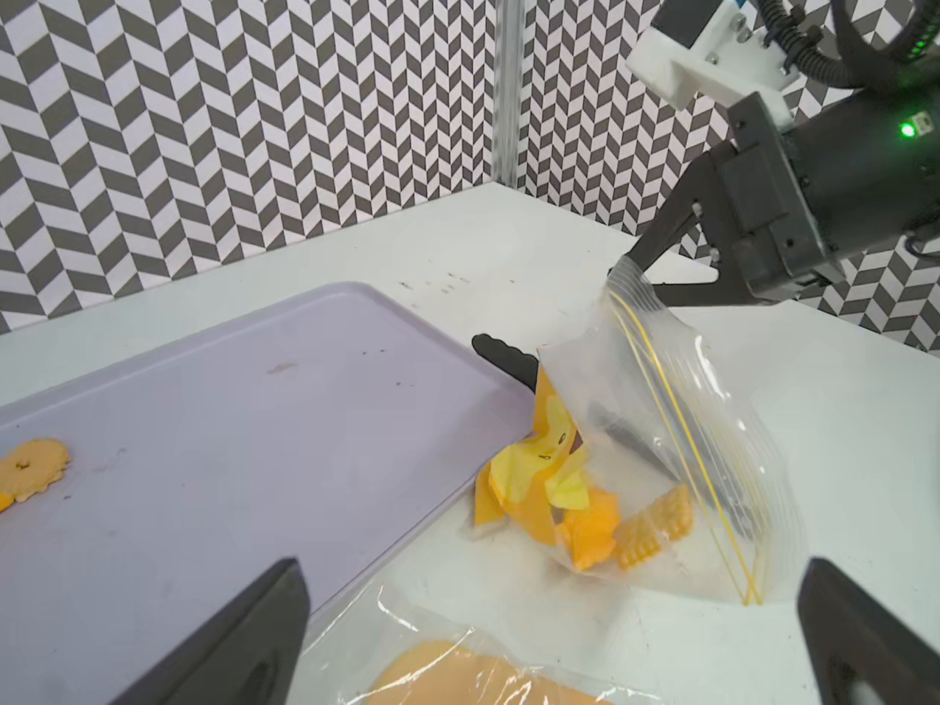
The left-right offset of the lilac tray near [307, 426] with respect to the end effector is 6.1 in to the left.
